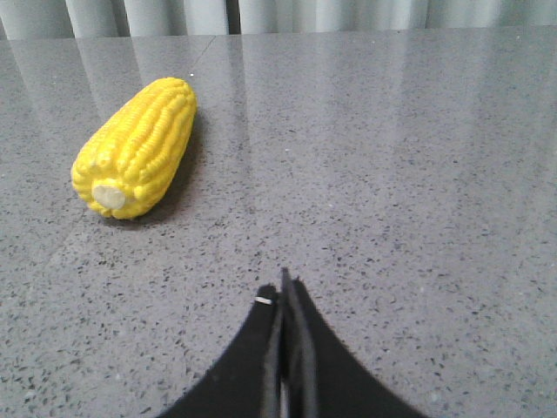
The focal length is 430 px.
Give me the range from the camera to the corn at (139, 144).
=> Close to 23.8 cm.
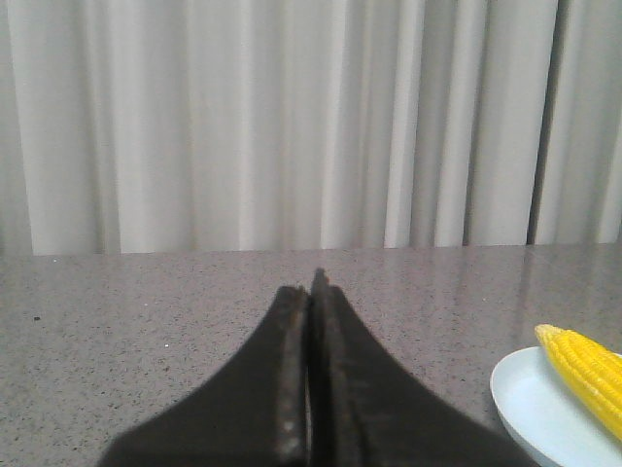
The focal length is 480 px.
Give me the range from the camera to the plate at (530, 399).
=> Close to 40.5 cm.
